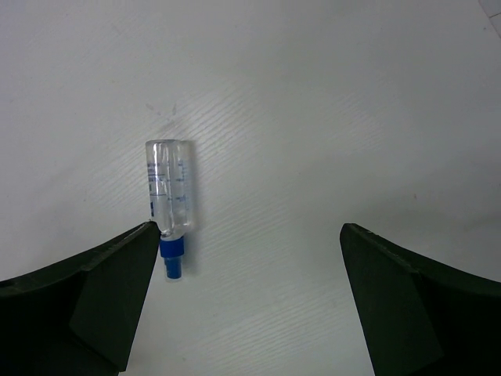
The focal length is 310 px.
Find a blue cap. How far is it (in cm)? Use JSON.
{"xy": [171, 248], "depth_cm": 27.8}
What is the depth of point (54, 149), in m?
0.330
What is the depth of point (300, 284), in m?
0.275
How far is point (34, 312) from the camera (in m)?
0.067
